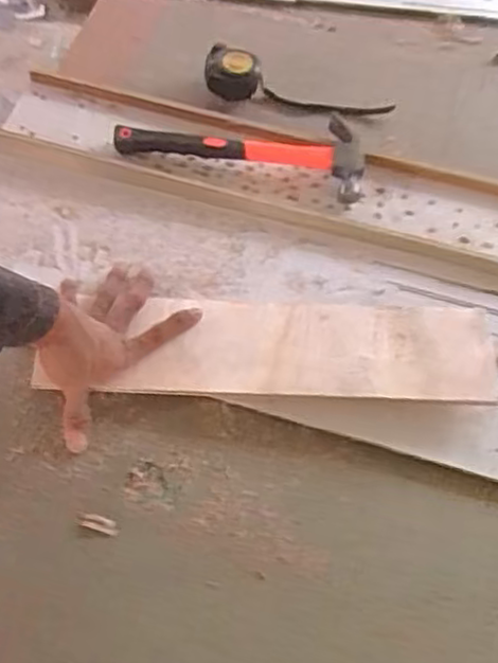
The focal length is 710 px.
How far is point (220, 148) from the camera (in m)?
0.753
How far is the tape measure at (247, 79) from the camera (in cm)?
81.9
